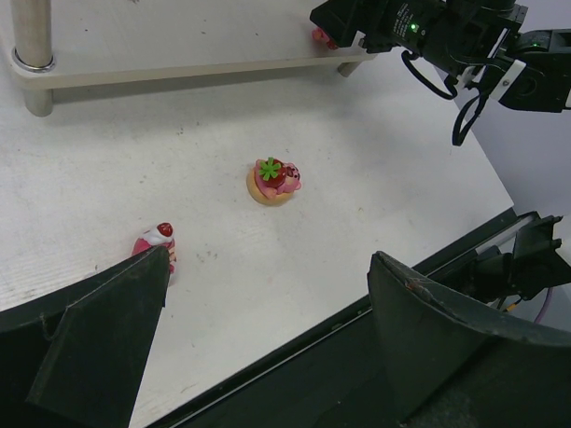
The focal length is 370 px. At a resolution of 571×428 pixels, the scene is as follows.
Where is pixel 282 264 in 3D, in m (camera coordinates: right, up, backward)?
(-0.004, -0.058, -0.423)

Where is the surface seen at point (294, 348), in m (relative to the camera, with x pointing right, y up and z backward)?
(0.009, -0.144, -0.393)

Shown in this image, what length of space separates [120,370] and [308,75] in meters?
0.54

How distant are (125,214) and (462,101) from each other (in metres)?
0.74

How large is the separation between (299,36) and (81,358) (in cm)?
49.3

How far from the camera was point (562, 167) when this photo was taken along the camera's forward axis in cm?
71.0

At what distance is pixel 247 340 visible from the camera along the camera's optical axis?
1.211 feet

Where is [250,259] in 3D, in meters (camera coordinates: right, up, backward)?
(-0.039, -0.050, -0.405)

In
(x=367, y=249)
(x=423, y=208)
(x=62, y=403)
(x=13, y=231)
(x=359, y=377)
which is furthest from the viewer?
(x=423, y=208)

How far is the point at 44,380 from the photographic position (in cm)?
7.1

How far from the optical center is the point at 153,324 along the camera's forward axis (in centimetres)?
13.2

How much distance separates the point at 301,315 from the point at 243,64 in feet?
0.97

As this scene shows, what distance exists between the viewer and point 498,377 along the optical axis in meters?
0.06

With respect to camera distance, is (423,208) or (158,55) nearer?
(158,55)

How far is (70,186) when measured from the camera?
33.8 cm

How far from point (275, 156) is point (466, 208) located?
1.266ft

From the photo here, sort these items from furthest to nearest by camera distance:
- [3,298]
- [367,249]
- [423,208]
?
[423,208] → [367,249] → [3,298]

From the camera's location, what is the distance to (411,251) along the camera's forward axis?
0.54 m

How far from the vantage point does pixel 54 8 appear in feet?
1.07

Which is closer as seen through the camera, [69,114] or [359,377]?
[69,114]

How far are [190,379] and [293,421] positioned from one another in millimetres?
114

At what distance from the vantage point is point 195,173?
40.9 cm

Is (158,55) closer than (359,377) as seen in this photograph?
Yes
